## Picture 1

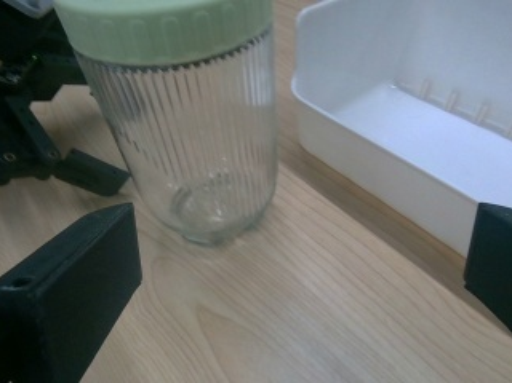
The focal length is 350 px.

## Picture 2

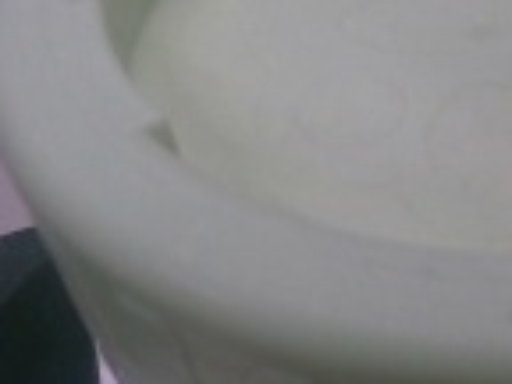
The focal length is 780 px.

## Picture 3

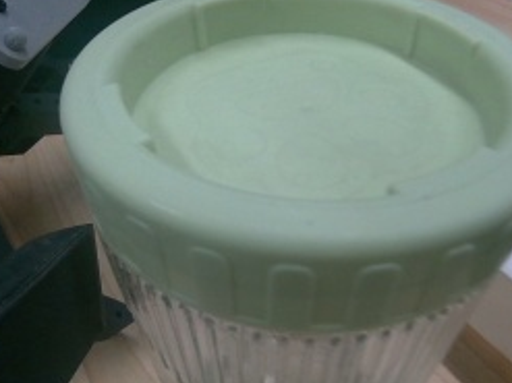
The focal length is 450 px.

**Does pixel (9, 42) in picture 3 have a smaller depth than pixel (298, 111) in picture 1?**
Yes.

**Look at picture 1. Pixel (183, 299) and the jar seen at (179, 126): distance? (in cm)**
10.0

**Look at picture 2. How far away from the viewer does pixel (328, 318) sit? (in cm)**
3.9

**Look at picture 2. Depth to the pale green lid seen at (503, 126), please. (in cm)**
6.9

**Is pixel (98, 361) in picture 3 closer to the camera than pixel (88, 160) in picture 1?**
Yes.

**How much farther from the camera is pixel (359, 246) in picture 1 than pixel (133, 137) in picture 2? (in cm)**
15.1

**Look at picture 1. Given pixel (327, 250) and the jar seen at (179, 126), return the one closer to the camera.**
jar seen at (179, 126)

